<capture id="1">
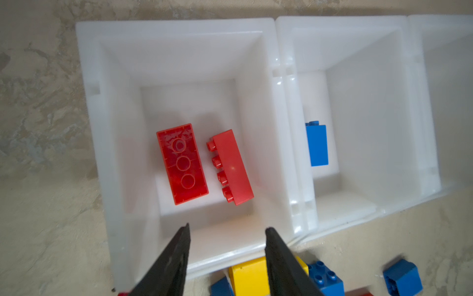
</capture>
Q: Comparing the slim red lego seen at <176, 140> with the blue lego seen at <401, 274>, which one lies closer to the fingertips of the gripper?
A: the slim red lego
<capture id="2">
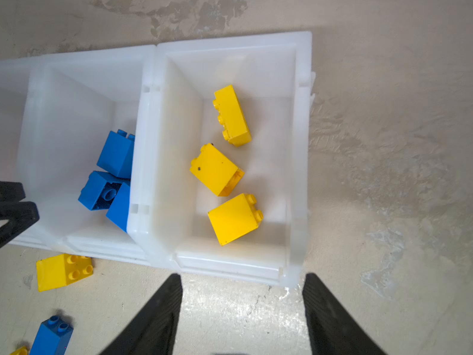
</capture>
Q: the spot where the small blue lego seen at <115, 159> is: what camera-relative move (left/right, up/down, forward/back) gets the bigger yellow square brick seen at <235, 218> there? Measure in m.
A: left 0.127 m, up 0.051 m, forward 0.030 m
